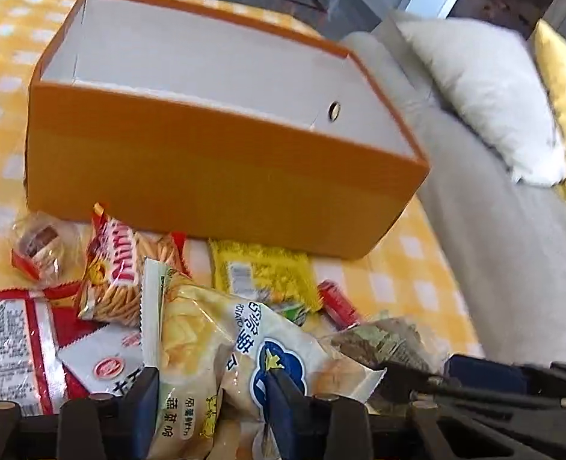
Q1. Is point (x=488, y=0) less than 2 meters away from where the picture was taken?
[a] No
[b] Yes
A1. a

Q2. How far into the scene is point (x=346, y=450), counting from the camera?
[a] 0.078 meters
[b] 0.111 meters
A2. a

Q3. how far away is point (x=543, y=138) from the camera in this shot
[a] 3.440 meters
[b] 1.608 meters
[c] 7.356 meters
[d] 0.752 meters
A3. d

